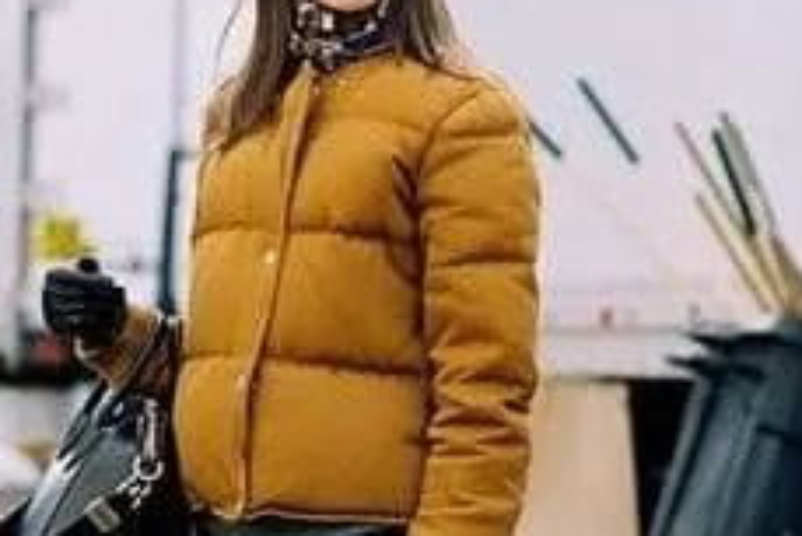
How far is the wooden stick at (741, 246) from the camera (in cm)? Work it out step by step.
Edges: (701, 174), (779, 303)
Physical span ≈ 44.5 cm
Span in the image = √((779 - 701)² + (303 - 174)²) = 151 px
Focal length ≈ 3460 px
Depth = focal length · physical span / span in the image = 3460 · 44.5 / 151 = 1019.7 cm
